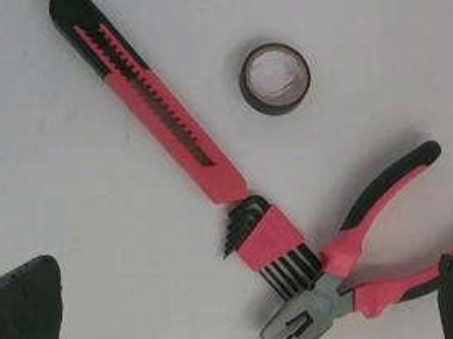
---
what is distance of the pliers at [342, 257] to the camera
0.353 metres.
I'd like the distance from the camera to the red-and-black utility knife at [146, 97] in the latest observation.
0.368 metres.
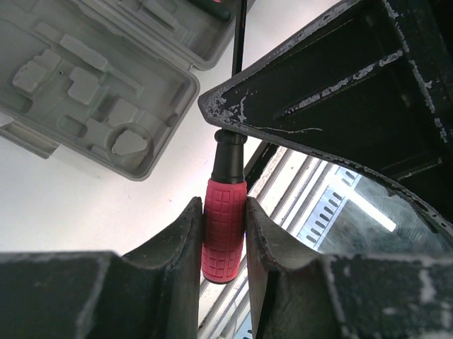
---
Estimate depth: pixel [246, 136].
0.127 metres.
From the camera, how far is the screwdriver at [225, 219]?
0.131 metres.
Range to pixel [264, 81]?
0.112 metres.
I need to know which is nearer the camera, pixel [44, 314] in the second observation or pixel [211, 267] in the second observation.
Pixel [44, 314] in the second observation.
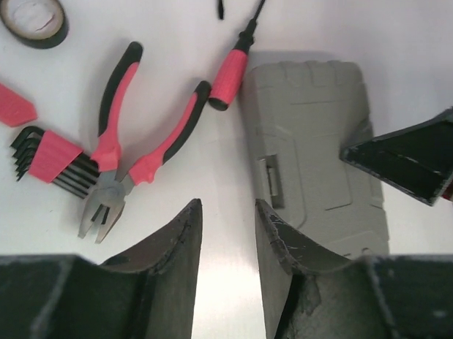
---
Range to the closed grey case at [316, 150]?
0.243 metres.
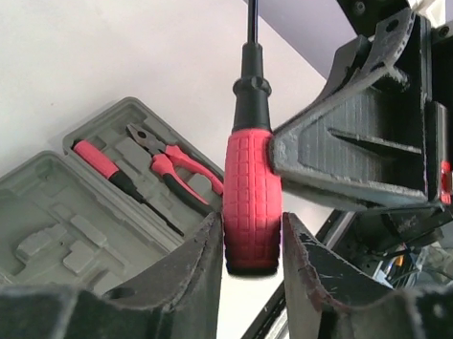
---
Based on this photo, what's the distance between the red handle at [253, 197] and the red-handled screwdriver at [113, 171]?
0.331 metres.
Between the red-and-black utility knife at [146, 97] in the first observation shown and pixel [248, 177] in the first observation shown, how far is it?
0.075 metres.
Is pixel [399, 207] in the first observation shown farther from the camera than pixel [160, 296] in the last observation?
Yes.
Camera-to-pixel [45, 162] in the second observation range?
0.261 metres.
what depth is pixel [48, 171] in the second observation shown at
0.263 metres.
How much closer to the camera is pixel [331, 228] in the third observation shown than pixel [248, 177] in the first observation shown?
0.134 metres.
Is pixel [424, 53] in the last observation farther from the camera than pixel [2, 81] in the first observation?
No.
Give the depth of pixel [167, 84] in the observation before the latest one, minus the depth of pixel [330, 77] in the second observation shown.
0.148 metres.
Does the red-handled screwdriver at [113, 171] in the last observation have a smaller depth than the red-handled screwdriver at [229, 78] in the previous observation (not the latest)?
No.
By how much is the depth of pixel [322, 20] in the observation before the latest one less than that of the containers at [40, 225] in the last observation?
0.083 metres.
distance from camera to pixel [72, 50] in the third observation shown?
0.226 metres.
